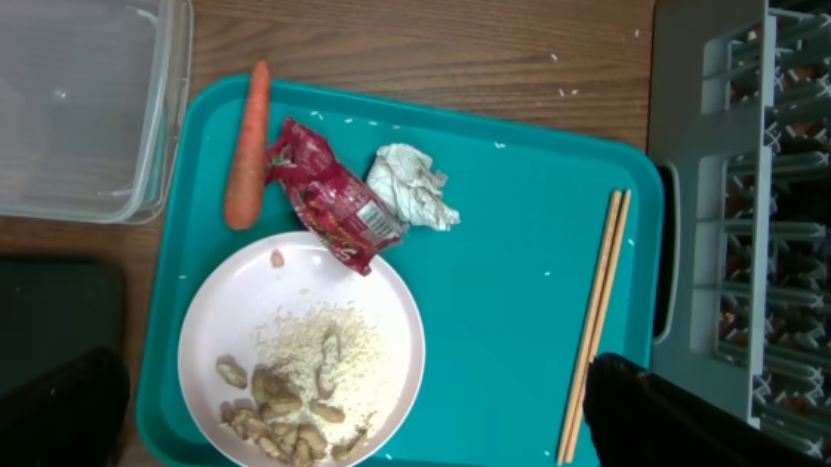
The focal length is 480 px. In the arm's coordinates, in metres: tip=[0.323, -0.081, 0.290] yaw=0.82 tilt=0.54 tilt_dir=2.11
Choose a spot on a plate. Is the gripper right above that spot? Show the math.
Plate: at (254, 289)
Spot straight below the gripper: (297, 266)
Offset right in the image: about -0.033 m
Offset up in the image: about -0.017 m
Image right, in the arm's axes = (cos(yaw), sin(yaw)) = (cos(0.82), sin(0.82)) = (0.682, 0.731)
Image up, in the arm's axes = (-sin(yaw), cos(yaw)) = (-0.731, 0.682)
Move = offset right * image right + offset up * image up = -0.033 * (0.682, 0.731) + (-0.017) * (-0.731, 0.682) = (-0.010, -0.036) m
Target = tip + move = (0.323, -0.081) + (-0.010, -0.036) = (0.313, -0.117) m
Distance to move = sqrt((-0.010)^2 + (-0.036)^2) = 0.037 m
Lined up (within 0.02 m)? 0.037 >= 0.02, so no
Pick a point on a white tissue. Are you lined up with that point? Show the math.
White tissue: at (405, 184)
Spot straight below the gripper: (297, 266)
Offset right in the image: about 0.079 m
Offset up in the image: about 0.064 m
Image right, in the arm's axes = (cos(yaw), sin(yaw)) = (cos(0.82), sin(0.82)) = (0.682, 0.731)
Image up, in the arm's axes = (-sin(yaw), cos(yaw)) = (-0.731, 0.682)
Move = offset right * image right + offset up * image up = 0.079 * (0.682, 0.731) + 0.064 * (-0.731, 0.682) = (0.007, 0.101) m
Target = tip + move = (0.323, -0.081) + (0.007, 0.101) = (0.330, 0.020) m
Distance to move = sqrt(0.007^2 + 0.101^2) = 0.101 m
Lined up (within 0.02 m)? 0.101 >= 0.02, so no
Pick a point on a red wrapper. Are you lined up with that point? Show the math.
Red wrapper: at (342, 212)
Spot straight below the gripper: (297, 266)
Offset right in the image: about 0.034 m
Offset up in the image: about 0.043 m
Image right, in the arm's axes = (cos(yaw), sin(yaw)) = (cos(0.82), sin(0.82)) = (0.682, 0.731)
Image up, in the arm's axes = (-sin(yaw), cos(yaw)) = (-0.731, 0.682)
Move = offset right * image right + offset up * image up = 0.034 * (0.682, 0.731) + 0.043 * (-0.731, 0.682) = (-0.008, 0.054) m
Target = tip + move = (0.323, -0.081) + (-0.008, 0.054) = (0.315, -0.027) m
Distance to move = sqrt((-0.008)^2 + 0.054^2) = 0.055 m
Lined up (within 0.02 m)? 0.055 >= 0.02, so no
